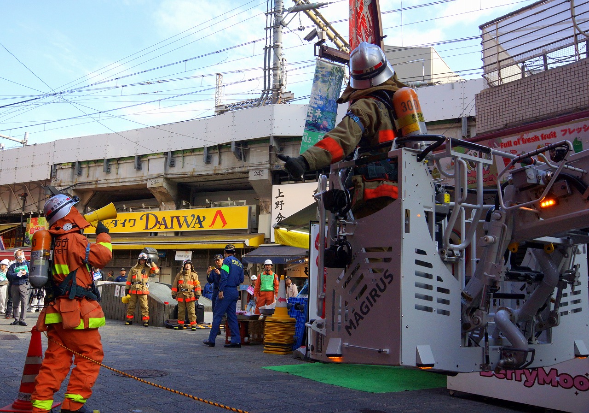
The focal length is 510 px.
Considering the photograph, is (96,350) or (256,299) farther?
(256,299)

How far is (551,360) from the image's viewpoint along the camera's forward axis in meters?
3.79

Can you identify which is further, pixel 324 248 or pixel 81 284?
pixel 81 284

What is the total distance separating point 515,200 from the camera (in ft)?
11.5

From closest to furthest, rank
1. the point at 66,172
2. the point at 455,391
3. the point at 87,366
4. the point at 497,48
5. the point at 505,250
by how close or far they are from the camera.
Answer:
the point at 505,250 < the point at 87,366 < the point at 455,391 < the point at 497,48 < the point at 66,172

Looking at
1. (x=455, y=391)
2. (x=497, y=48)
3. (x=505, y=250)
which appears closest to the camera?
(x=505, y=250)

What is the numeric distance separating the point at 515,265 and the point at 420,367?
1.20 metres

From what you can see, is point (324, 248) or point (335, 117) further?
point (335, 117)

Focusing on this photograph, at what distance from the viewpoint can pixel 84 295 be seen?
14.8 feet

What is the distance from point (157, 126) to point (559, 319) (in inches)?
992

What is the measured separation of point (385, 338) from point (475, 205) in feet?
3.66

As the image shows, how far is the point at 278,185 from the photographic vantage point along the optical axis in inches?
903

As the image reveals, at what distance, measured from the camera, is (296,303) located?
945 centimetres

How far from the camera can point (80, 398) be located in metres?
4.20

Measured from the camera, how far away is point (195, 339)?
11156 millimetres

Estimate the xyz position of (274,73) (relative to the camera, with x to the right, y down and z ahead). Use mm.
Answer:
(-999, -6454, 24641)

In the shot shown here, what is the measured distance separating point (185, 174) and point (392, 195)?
75.6ft

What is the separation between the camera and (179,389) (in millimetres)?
5562

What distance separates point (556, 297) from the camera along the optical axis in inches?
150

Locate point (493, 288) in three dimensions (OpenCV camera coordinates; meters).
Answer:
(1.32, 0.54, 3.34)

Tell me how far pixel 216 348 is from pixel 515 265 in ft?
23.3

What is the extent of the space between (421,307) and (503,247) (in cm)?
75

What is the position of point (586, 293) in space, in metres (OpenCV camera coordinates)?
(2.42, 0.72, 4.20)
